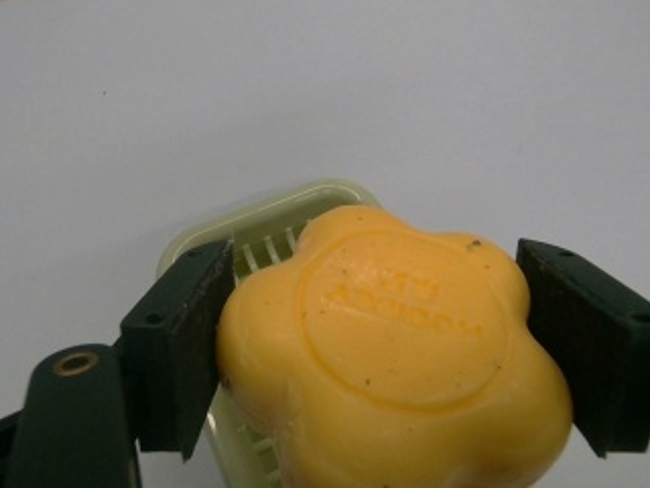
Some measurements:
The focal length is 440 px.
Find the depth of the point at (x=102, y=204).
(A) 194 millimetres (B) 120 millimetres
A
Out of the point at (x=356, y=348) and the point at (x=171, y=125), which one is the farther away?
(A) the point at (x=171, y=125) (B) the point at (x=356, y=348)
A
Compute the depth of the point at (x=128, y=364) in camera coordinates.
(A) 154 millimetres (B) 102 millimetres (C) 68 millimetres
C
Can you tell how far the point at (x=214, y=255) is from the camera?
(A) 91 millimetres (B) 55 millimetres (C) 150 millimetres
A
If I'm looking through this camera, how far away is the point at (x=644, y=411)?
(A) 69 millimetres (B) 187 millimetres (C) 113 millimetres (D) 42 millimetres
A
the camera and the point at (x=275, y=348) more than 90 millimetres apart?
(A) Yes (B) No
B
